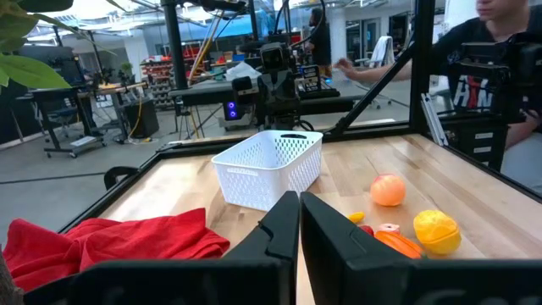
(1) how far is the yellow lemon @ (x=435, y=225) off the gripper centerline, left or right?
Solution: right 0.179 meters
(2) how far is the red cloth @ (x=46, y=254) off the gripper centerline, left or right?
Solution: left 0.294 meters
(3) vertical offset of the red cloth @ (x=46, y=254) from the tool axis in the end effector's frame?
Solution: down 0.176 meters
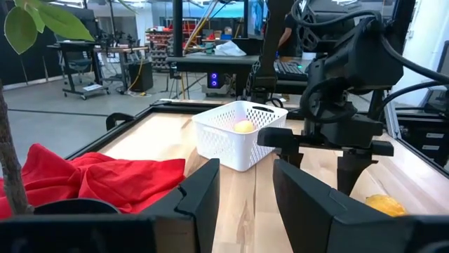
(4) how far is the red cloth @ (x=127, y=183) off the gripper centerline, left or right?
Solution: left 0.170 meters
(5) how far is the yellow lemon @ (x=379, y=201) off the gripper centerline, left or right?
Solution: right 0.196 meters
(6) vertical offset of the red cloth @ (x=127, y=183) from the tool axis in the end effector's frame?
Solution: down 0.150 meters
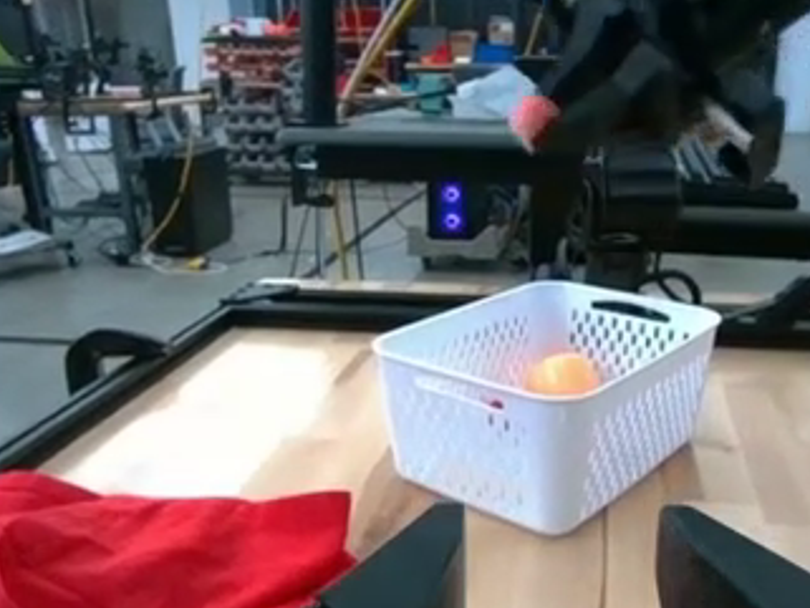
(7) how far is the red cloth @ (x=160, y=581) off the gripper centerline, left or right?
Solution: left 0.160 meters
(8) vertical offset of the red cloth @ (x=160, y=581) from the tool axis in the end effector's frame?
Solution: down 0.149 meters
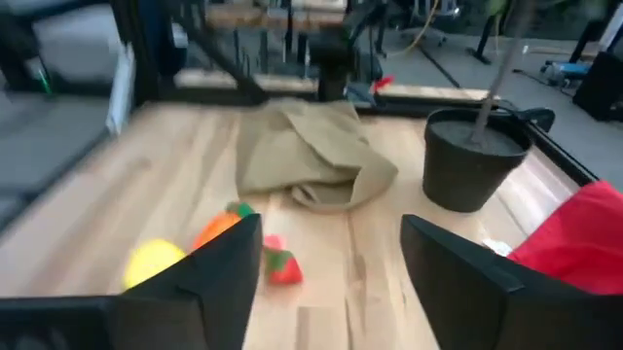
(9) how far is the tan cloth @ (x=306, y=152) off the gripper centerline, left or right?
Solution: left 0.017 meters
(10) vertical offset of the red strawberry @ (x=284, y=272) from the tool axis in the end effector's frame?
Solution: down 0.129 meters
